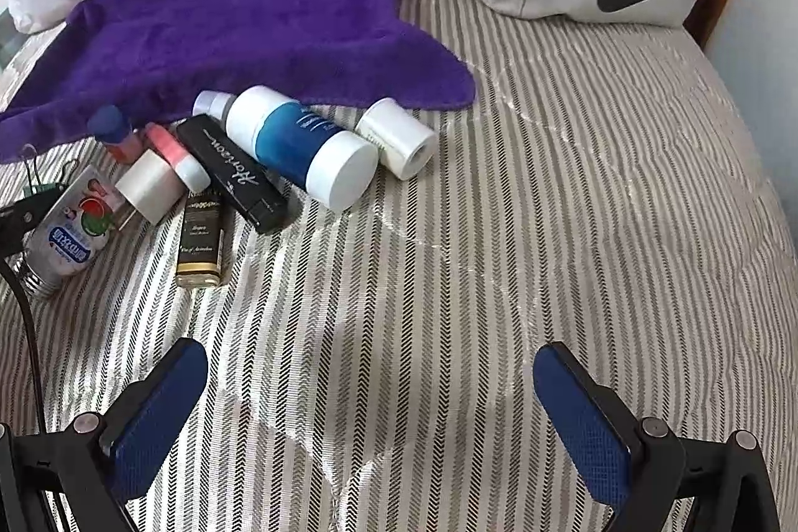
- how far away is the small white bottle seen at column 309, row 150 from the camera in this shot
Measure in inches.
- 6.4 inches
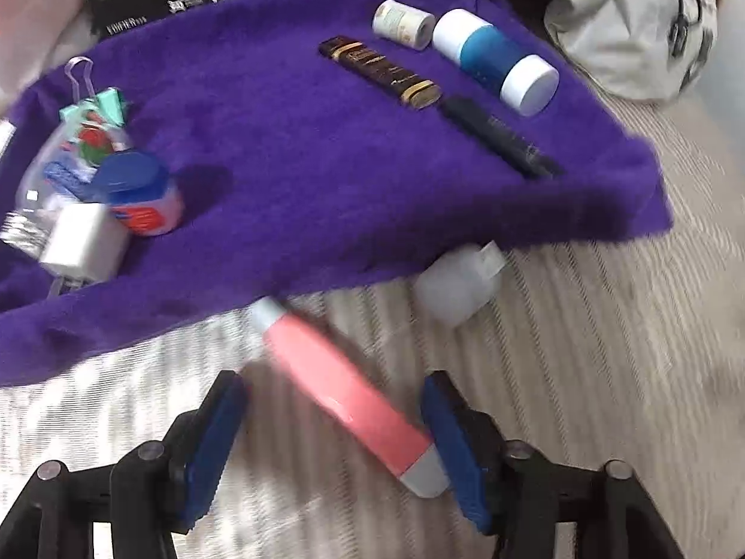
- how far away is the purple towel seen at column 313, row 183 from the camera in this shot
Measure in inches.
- 6.0 inches
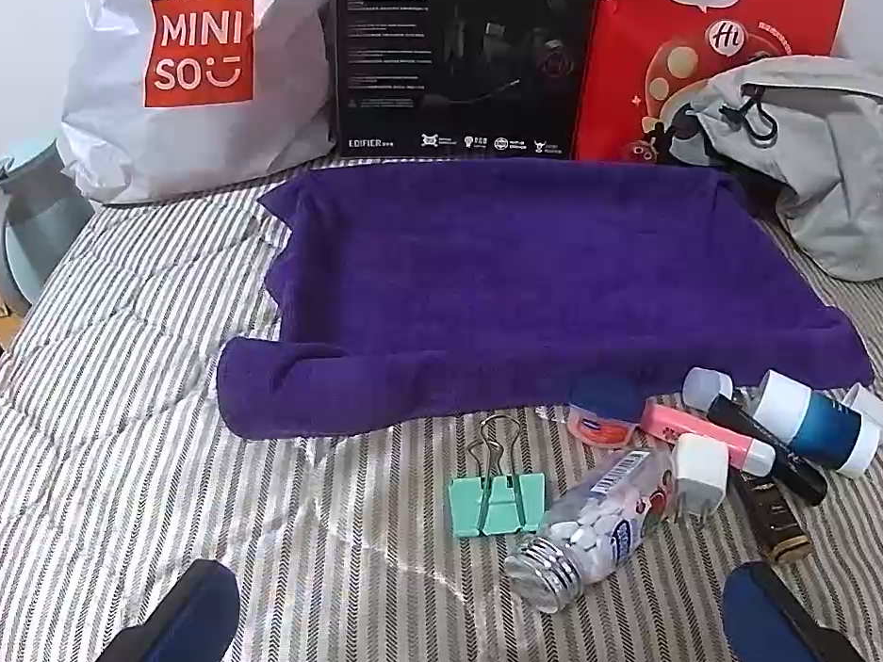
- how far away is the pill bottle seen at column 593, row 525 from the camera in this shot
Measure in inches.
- 8.8 inches
